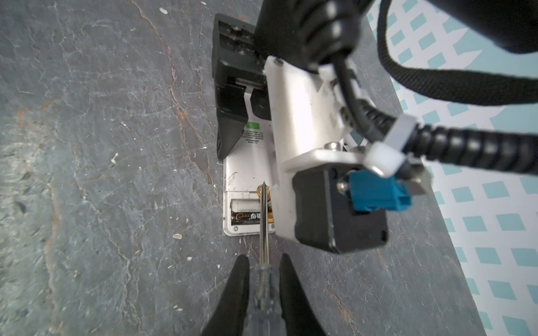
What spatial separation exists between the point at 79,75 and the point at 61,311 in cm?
15.5

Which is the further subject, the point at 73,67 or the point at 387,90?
the point at 387,90

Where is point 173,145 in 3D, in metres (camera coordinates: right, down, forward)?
(-0.083, -0.013, 0.172)

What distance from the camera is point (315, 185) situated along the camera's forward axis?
0.074 meters

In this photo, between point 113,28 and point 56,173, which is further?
point 113,28

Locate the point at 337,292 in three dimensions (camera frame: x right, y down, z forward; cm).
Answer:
(8.4, 14.2, 21.6)

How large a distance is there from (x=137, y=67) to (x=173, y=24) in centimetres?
7.2

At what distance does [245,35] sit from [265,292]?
134mm

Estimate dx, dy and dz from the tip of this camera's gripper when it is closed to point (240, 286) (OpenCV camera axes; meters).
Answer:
(-0.008, -0.009, -0.027)

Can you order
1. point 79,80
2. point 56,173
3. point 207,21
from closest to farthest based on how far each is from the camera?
point 56,173, point 79,80, point 207,21

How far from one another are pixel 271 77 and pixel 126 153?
0.432 ft

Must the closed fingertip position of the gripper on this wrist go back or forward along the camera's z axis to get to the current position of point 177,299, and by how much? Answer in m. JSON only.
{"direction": "forward", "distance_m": 0.046}

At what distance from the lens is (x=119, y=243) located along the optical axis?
0.438ft

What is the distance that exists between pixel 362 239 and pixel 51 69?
0.231 metres

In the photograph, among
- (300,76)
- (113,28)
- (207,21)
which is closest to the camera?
(300,76)

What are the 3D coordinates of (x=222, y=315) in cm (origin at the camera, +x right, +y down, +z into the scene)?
(-1.2, 4.2, 5.5)

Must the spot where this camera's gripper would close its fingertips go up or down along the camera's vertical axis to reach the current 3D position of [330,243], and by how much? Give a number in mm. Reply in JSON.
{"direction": "up", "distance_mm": 24}

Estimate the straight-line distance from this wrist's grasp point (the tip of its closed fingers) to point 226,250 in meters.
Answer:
0.085

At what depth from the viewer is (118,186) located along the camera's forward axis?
14.3 centimetres

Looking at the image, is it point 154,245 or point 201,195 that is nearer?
point 154,245

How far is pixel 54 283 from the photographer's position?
0.371ft

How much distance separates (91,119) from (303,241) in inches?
6.92

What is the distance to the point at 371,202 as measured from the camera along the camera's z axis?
0.065m

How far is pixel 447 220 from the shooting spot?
44.6cm

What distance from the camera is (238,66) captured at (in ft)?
0.324

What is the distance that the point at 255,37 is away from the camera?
0.119 m

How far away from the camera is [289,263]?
3.12 inches
